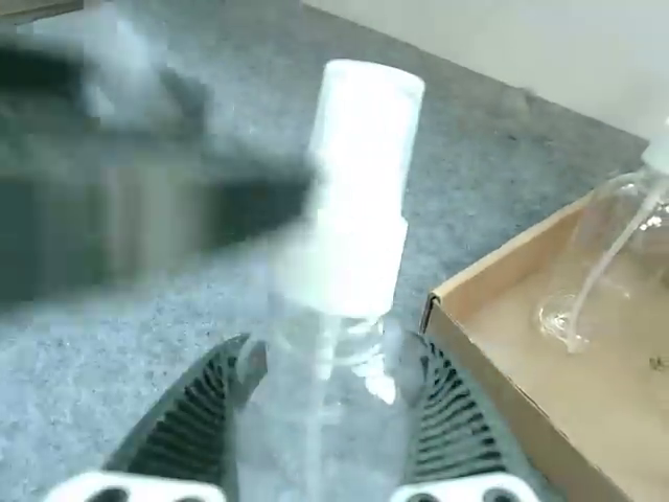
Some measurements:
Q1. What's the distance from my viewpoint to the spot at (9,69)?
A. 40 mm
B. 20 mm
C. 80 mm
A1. C

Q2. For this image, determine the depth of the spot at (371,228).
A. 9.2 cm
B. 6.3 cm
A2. A

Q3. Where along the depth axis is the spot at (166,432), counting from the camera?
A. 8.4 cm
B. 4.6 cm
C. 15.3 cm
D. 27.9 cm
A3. A

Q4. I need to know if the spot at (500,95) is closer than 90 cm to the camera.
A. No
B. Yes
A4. B

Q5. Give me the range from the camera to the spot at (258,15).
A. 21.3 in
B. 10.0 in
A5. A

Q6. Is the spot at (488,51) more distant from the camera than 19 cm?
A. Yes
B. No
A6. A

